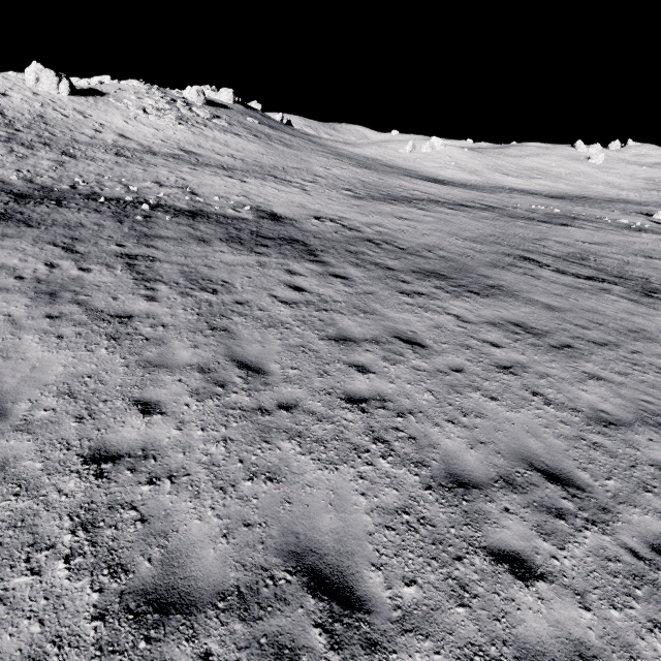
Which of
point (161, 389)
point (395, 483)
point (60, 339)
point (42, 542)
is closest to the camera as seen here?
point (42, 542)

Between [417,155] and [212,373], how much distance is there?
78.6 meters

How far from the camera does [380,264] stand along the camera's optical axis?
43.6 feet

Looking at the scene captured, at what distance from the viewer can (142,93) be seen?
43.3m

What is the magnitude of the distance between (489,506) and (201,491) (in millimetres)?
4082

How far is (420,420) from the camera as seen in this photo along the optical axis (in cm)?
613

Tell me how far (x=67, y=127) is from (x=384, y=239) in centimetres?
3133

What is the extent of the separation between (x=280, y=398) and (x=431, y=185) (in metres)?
40.9

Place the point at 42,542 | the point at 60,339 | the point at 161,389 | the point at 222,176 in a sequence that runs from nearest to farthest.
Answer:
the point at 42,542, the point at 161,389, the point at 60,339, the point at 222,176

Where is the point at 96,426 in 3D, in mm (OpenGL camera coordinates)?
(-3625, -1480, -5121)

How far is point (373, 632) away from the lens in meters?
3.42

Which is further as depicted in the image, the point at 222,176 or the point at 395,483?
the point at 222,176

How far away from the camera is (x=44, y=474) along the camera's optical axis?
14.4 ft

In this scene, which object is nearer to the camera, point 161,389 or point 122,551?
point 122,551

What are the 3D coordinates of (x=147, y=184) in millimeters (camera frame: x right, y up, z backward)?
(-11206, 8934, -20203)

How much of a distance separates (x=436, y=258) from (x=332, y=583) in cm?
1364

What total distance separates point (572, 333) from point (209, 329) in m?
10.6

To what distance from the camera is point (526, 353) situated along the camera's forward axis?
344 inches

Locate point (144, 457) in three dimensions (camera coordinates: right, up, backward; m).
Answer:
(-2.70, -1.83, -4.79)

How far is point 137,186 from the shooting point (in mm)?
19484

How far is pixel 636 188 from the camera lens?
2778 inches

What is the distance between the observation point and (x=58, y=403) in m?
5.39
